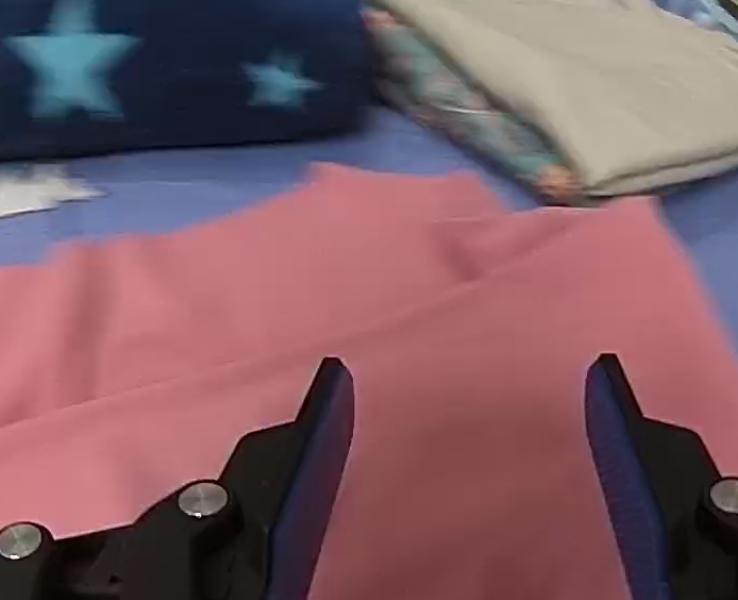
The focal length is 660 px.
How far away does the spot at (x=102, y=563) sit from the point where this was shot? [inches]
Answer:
3.1 inches
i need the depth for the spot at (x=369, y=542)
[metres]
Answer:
0.182 metres
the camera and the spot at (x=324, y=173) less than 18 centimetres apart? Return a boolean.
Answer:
False
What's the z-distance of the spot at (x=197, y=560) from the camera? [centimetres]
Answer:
7.5 centimetres
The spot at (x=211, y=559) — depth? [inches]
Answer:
3.1 inches
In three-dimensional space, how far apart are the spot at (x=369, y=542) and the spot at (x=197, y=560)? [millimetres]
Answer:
115 millimetres
